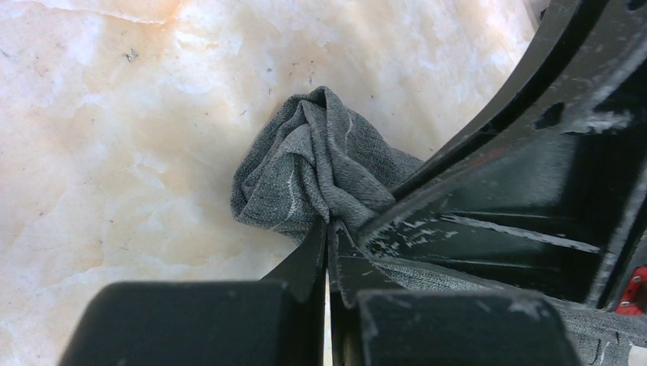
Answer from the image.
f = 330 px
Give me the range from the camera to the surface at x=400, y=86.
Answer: Looks like 21.9 centimetres.
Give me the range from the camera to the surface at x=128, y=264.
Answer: Looks like 14.3 centimetres.
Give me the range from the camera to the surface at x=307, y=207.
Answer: Looks like 14.2 centimetres.
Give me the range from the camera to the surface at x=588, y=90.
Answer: Looks like 8.4 centimetres.
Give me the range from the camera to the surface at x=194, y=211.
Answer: Looks like 15.7 centimetres.
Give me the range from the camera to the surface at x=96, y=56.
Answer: Looks like 14.8 centimetres.
